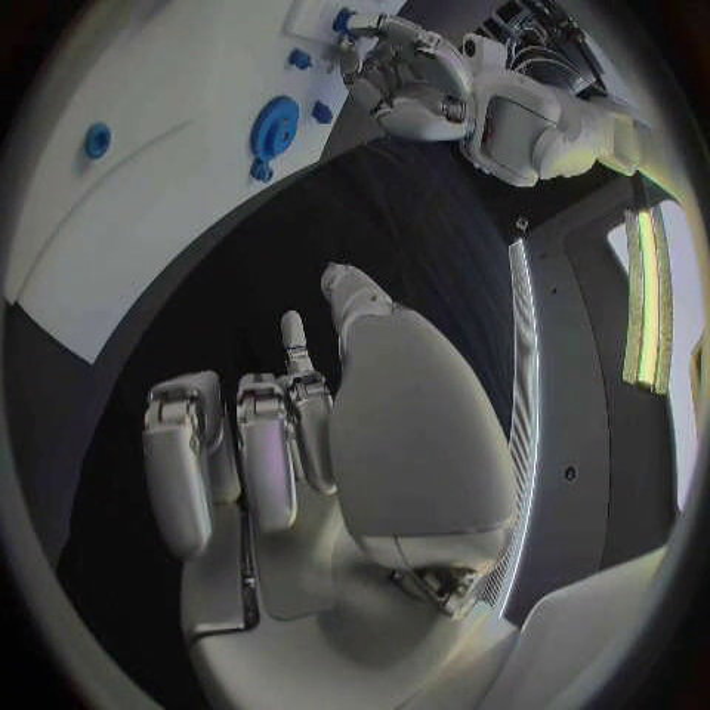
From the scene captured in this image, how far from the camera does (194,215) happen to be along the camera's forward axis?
14.0 cm

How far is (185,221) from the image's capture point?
13.4 cm
